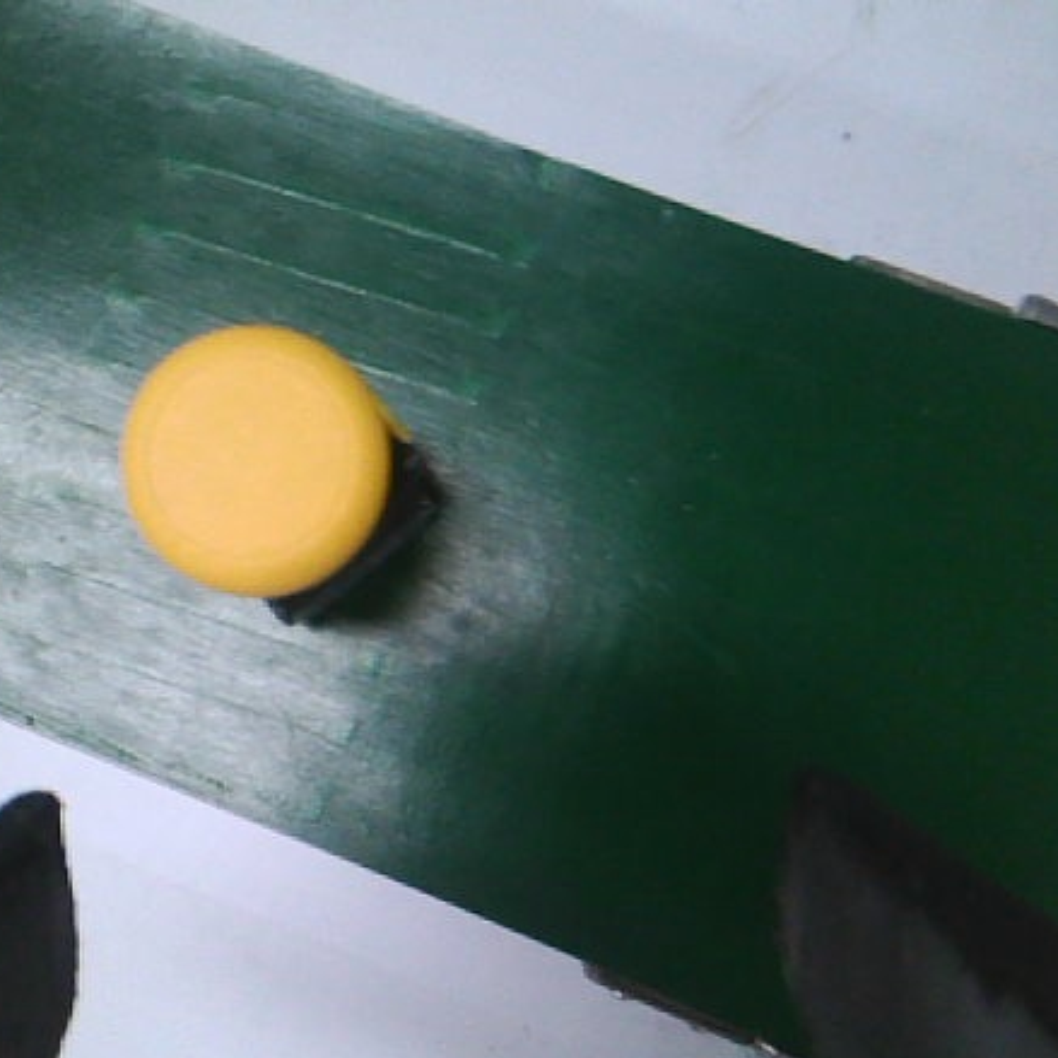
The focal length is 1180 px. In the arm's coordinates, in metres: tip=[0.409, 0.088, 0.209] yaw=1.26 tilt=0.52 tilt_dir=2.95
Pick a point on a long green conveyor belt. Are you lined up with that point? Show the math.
Long green conveyor belt: pixel (794, 507)
Going straight down, the gripper lands at: (486, 810)
Error right in the picture ≈ 0.062 m
Error up in the picture ≈ 0.057 m
Picture right, in the arm's axes = (cos(yaw), sin(yaw)) = (cos(1.26), sin(1.26)) = (0.306, 0.952)
Picture up, in the arm's axes = (-sin(yaw), cos(yaw)) = (-0.952, 0.306)
Move = error right * picture right + error up * picture up = 0.062 * (0.306, 0.952) + 0.057 * (-0.952, 0.306) = (-0.035, 0.076) m
Target = tip + move = (0.409, 0.088) + (-0.035, 0.076) = (0.374, 0.164) m
Length of the move = sqrt((-0.035)^2 + 0.076^2) = 0.084 m
Lined up (within 0.02 m)? 0.084 >= 0.02, so no
